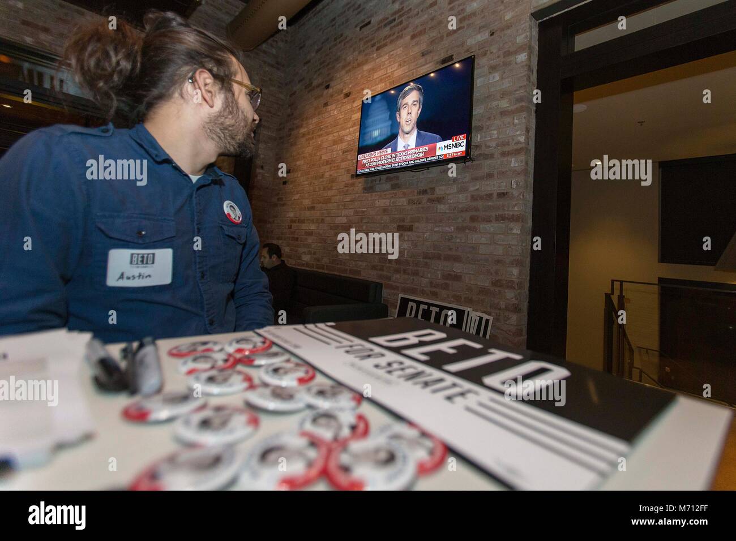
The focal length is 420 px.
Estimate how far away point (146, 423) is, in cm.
28.0
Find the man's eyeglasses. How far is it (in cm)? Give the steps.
Pixel: (248, 87)
Edges: (190, 76), (260, 97)
Apparent size = √((260 − 190)² + (97 − 76)²) = 73 px
Actual size ≈ 13.5 cm
Distance from the camera = focal length × actual size / apparent size = 420 × 13.5 / 73 = 77.7 cm
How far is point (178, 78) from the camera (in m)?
0.656
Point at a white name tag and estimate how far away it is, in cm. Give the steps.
Pixel: (139, 267)
Edges: (107, 269), (171, 265)
Apparent size = √((171 − 107)² + (269 − 265)²) = 64 px
Actual size ≈ 8.3 cm
Distance from the camera = focal length × actual size / apparent size = 420 × 8.3 / 64 = 54.5 cm
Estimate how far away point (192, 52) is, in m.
0.663
